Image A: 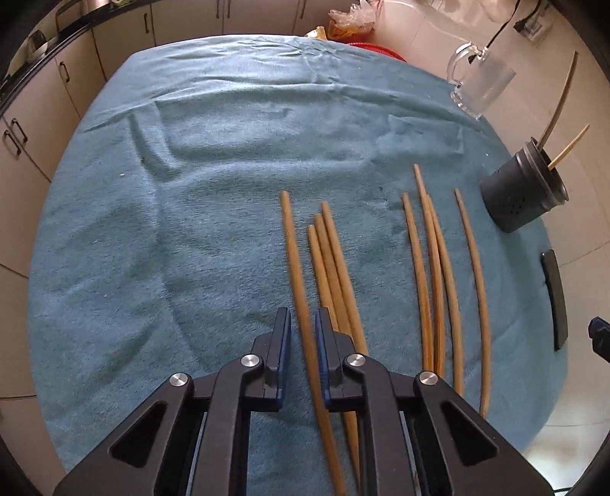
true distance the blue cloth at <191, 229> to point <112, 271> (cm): 6
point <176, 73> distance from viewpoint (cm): 19
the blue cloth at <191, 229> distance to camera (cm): 13
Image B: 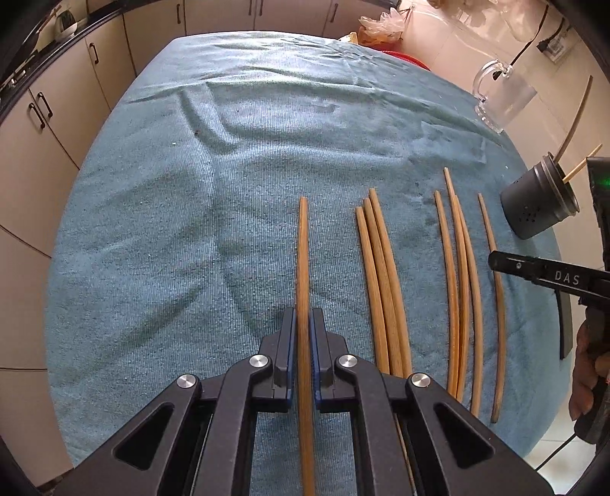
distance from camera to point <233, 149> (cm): 16
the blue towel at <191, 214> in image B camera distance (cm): 14
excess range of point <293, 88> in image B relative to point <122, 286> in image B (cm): 9
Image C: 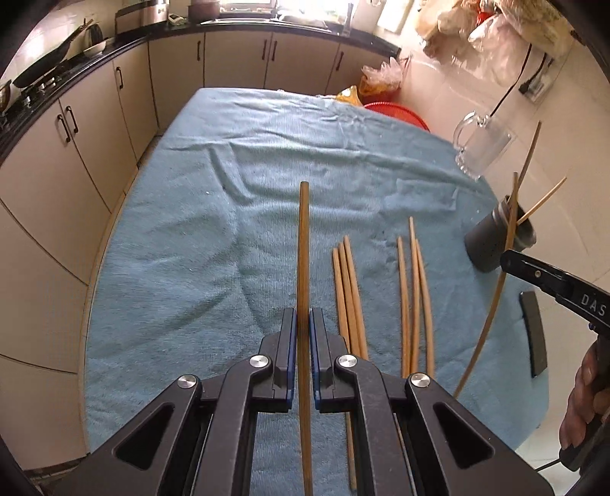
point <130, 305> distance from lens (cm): 16
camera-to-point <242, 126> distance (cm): 31
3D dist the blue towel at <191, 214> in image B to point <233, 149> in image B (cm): 6
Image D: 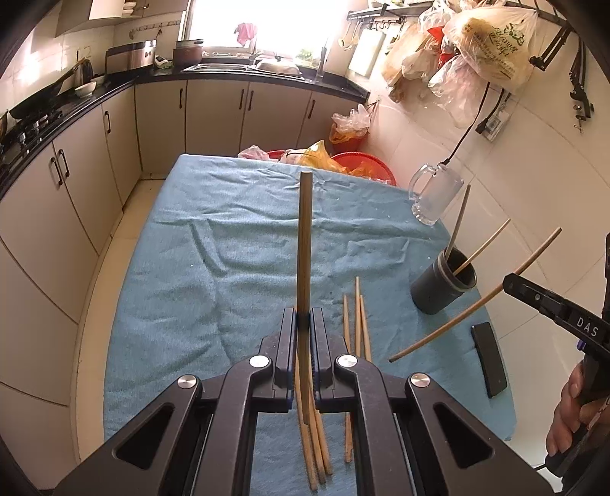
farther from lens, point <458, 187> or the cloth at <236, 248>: point <458, 187>
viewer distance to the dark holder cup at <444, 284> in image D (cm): 31
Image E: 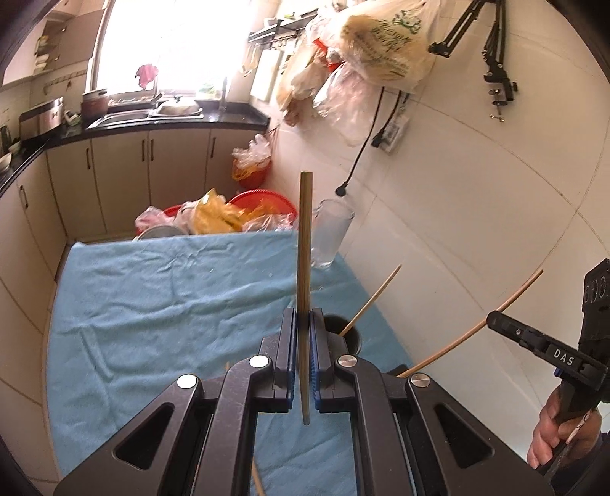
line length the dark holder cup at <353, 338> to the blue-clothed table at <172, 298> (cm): 33
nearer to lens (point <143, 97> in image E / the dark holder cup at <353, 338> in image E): dark holder cup at <353, 338> in image E
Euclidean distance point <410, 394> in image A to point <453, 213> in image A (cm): 19
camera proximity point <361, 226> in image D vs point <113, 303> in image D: point <361, 226> in image D
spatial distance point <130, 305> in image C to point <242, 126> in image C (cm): 29
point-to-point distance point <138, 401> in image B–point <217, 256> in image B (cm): 10
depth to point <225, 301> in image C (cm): 19
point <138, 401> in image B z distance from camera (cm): 9
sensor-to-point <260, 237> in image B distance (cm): 14
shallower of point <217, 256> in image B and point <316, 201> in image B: point <217, 256> in image B
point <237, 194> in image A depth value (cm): 15
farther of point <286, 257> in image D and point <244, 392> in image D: point <286, 257> in image D
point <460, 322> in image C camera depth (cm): 23
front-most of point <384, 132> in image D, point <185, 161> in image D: point <185, 161> in image D
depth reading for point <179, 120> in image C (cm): 29
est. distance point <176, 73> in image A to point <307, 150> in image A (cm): 20
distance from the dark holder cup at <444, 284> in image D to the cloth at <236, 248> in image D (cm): 32
